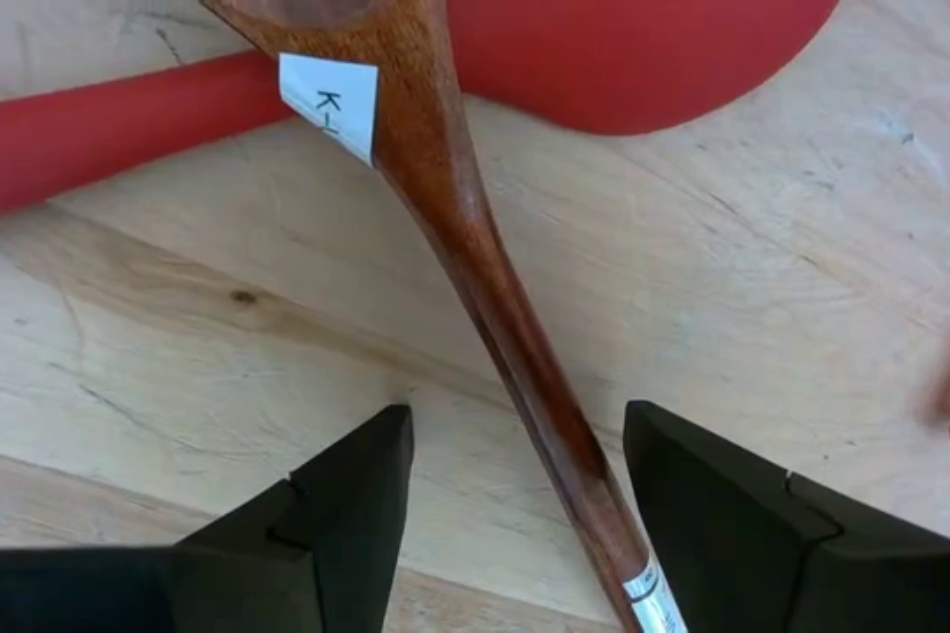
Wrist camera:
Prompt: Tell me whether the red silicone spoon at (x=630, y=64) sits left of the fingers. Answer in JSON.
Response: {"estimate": false}

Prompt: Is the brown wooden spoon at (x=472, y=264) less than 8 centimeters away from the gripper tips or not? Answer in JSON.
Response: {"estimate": true}

